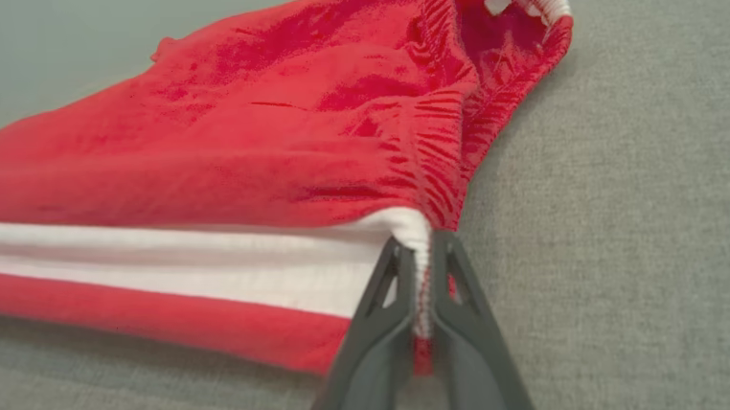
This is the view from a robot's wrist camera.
Q: what depth is pixel [308, 85] at
I need it in meters.
A: It's roughly 0.210 m from the lens.
Q: How far back from the lens is pixel [551, 78]? I need it in meters.
A: Maybe 0.200 m.
Q: Find the depth of pixel [527, 332]. I need it in meters.
A: It's roughly 0.128 m from the lens.
